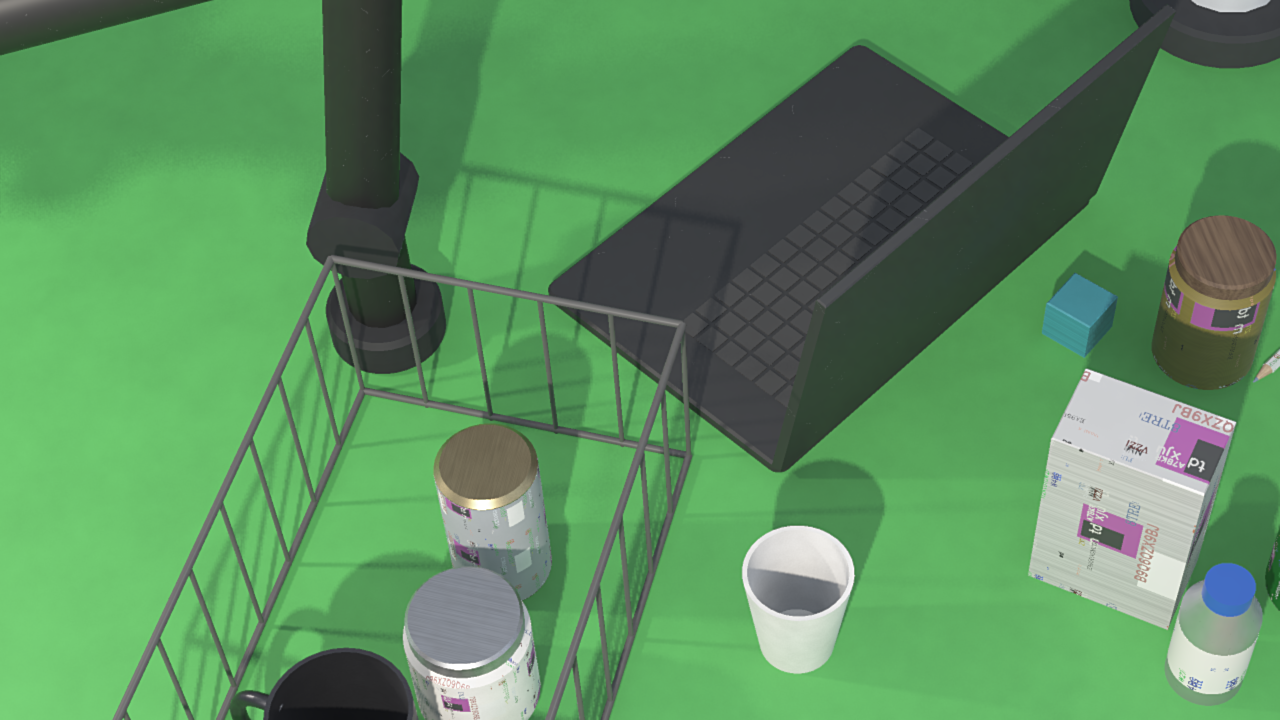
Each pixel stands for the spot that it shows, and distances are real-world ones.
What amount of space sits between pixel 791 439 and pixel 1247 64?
0.53 m

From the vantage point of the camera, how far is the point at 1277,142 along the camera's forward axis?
5.614ft

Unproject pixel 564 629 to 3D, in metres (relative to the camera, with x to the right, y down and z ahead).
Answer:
(-0.050, 0.177, 1.478)

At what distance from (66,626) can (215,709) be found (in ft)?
0.41

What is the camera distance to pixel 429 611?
1378 mm

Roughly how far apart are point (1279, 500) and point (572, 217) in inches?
21.75

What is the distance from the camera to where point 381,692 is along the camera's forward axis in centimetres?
138.0

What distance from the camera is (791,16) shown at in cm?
181.8

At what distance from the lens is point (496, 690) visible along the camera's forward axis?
137.8 centimetres

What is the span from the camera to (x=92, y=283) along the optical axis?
167.9 centimetres

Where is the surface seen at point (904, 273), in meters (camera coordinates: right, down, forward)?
(0.168, -0.055, 1.432)

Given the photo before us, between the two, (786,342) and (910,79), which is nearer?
(786,342)

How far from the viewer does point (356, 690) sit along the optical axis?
138.5 cm

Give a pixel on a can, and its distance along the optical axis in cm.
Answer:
(494, 505), 139.7 cm

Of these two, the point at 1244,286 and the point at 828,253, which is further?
the point at 828,253

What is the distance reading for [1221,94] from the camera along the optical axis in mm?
1744

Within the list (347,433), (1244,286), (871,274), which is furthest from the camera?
(347,433)

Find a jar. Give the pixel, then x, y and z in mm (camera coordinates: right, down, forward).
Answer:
(1214, 302), at (382, -38, 1496)

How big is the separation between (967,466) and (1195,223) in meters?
0.22
